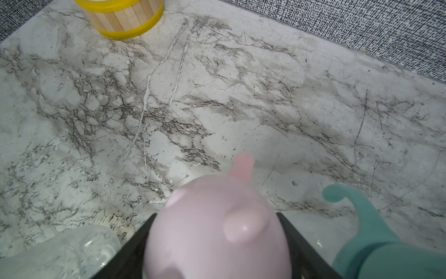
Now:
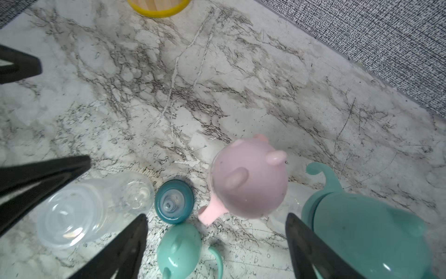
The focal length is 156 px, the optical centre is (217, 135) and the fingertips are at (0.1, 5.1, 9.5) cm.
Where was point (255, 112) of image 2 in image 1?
[246, 124]
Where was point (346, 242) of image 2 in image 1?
out of view
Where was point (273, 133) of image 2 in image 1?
[272, 147]
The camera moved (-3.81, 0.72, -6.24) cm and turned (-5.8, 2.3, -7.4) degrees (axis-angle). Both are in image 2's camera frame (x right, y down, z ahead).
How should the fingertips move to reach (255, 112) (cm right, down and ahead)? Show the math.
In image 1: (246, 124)
Lens distortion: small
With the camera's turn undone = (246, 124) rotated by (5.8, -2.3, 7.4) degrees = (242, 112)
Disparity in x = 242 − 255 = -13 px
Pixels from centre = 242 − 217 = 25 px
Depth = (focal length × move right − pixels from centre × move ahead) ÷ disparity = (156 × (-3.81) − 25 × (-6.24)) ÷ (-13) = (-594.36 − (-156)) ÷ (-13) = -438.36 ÷ (-13) = 33.7 cm
Right of the camera ≈ 8.3 cm
Down from the camera ≈ -4.7 cm
Offset = (right, down, depth) − fingertips = (8.3, -4.7, 33.7) − (0.1, 5.1, 9.5) = (8.2, -9.8, 24.2) cm
If I closed now, would that point be between the fingertips? no
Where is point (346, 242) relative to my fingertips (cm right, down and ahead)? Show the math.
In image 1: out of view, so can't triangulate
Depth ≈ 12.5 cm
Right of the camera ≈ 10.4 cm
Down from the camera ≈ 8.0 cm
Offset = (right, down, depth) − fingertips = (10.4, 8.0, 12.5) − (0.1, 5.1, 9.5) = (10.3, 2.9, 3.0) cm
If I closed now, would that point be between the fingertips? no
